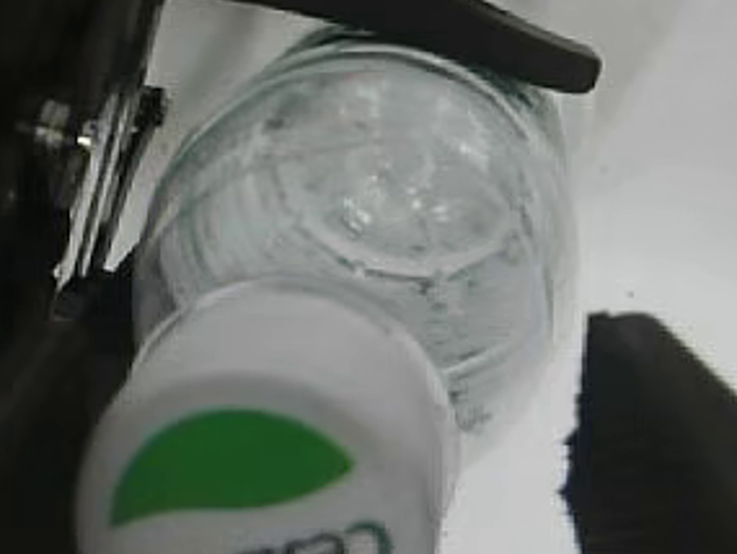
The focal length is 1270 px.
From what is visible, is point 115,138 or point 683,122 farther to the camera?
point 683,122

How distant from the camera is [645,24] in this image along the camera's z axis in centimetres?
27.9

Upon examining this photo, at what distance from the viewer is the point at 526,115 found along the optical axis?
20.2 centimetres

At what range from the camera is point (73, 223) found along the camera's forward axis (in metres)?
0.235

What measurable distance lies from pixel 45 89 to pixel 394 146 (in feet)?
0.200

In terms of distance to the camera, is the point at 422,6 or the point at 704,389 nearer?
the point at 704,389

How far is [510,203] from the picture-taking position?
0.180m

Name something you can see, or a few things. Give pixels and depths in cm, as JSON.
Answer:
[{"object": "cap", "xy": [270, 487], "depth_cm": 10.9}]

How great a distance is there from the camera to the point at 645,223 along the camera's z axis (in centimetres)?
29.2

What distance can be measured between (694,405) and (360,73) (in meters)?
0.097

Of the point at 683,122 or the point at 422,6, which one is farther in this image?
the point at 683,122

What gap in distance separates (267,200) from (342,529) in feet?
0.225

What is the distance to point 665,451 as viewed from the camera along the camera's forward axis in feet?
0.313

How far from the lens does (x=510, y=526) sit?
0.320 metres

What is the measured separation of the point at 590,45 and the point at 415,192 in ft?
0.408

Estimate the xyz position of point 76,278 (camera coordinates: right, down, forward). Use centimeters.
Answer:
(-5.5, 0.0, 23.9)

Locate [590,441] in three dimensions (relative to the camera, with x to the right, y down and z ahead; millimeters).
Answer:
(20, 14, 116)

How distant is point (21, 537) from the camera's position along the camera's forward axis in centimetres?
10.0
